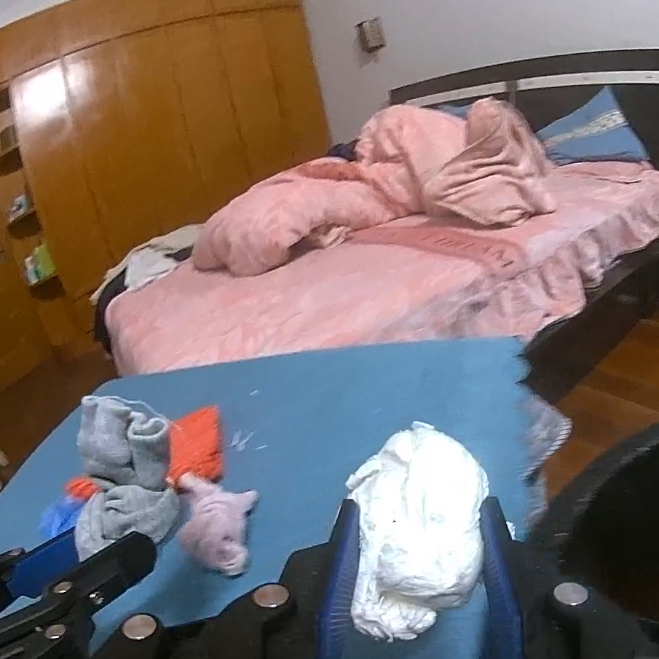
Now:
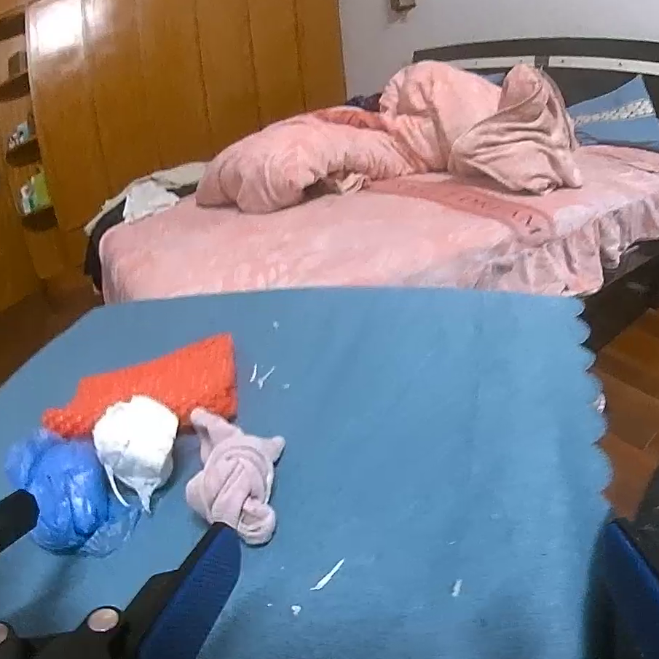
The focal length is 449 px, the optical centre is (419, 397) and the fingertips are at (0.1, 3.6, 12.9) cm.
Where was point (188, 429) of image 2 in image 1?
[180, 490]
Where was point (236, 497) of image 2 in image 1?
[214, 540]
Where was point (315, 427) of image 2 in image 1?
[287, 480]
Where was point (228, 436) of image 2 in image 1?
[209, 494]
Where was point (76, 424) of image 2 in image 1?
[94, 489]
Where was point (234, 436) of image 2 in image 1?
[214, 493]
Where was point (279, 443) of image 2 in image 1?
[252, 495]
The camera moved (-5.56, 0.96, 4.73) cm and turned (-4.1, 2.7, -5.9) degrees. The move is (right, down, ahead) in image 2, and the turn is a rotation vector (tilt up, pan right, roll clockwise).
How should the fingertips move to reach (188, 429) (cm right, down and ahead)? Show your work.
In image 1: (180, 490)
Lens distortion: too large to triangulate
Estimated depth: about 25.7 cm
Right of the camera: about -14.6 cm
Down from the camera: about 2.0 cm
Offset = (right, down, depth) - fingertips = (-14.6, 2.0, 25.7) - (0.1, 3.6, 12.9) = (-14.7, -1.6, 12.8) cm
Would the fingertips close on that exact spot? no
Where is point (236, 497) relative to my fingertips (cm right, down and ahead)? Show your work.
In image 1: (214, 540)
Lens distortion: too large to triangulate
Estimated depth: about 19.1 cm
Right of the camera: about -8.4 cm
Down from the camera: about 4.6 cm
Offset = (right, down, depth) - fingertips = (-8.4, 4.6, 19.1) - (0.1, 3.6, 12.9) = (-8.5, 1.0, 6.2) cm
Would the fingertips close on that exact spot? no
